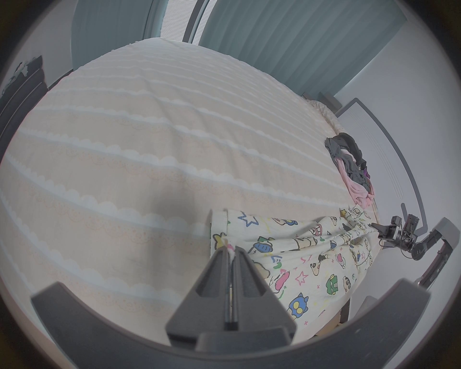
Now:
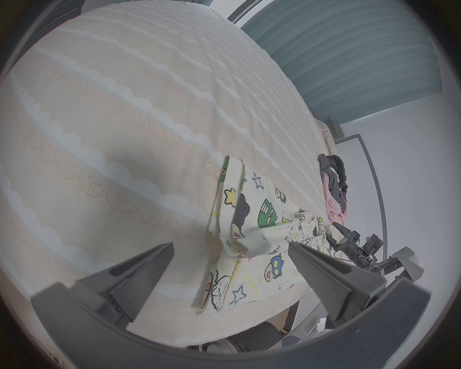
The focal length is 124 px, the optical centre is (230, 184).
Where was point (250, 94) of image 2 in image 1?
[222, 120]
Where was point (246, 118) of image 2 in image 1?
[223, 156]
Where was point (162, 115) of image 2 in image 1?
[129, 213]
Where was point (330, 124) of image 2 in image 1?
[324, 99]
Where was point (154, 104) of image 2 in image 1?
[118, 203]
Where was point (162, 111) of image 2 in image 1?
[128, 208]
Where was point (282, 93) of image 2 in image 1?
[262, 94]
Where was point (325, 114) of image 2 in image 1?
[316, 91]
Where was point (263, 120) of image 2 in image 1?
[247, 145]
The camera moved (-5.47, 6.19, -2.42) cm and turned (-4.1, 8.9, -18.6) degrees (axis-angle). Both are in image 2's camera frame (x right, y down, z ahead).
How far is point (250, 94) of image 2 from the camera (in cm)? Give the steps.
Same point in image 1: (222, 120)
Lens distortion: too large to triangulate
Depth ≈ 26.0 cm
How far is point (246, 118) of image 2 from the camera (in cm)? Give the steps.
Same point in image 1: (223, 156)
Lens distortion: too large to triangulate
Depth ≈ 22.1 cm
